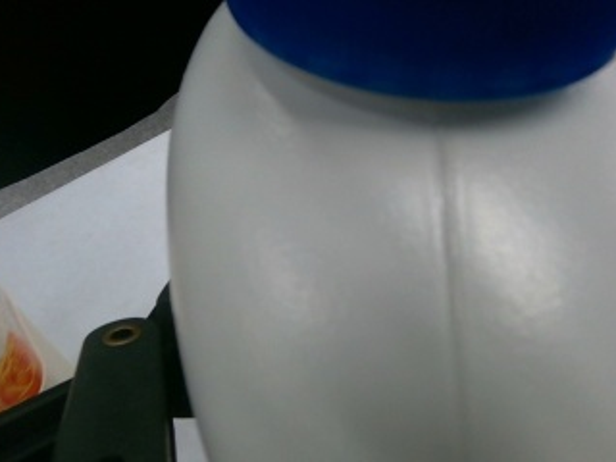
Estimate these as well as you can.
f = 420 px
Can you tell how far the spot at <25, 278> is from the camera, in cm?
38.8 centimetres
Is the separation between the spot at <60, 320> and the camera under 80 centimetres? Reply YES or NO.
YES
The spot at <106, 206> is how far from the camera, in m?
0.454 metres
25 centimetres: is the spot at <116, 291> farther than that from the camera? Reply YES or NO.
YES
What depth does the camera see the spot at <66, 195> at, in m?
0.464 metres
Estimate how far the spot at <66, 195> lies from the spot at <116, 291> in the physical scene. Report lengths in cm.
15.6 centimetres
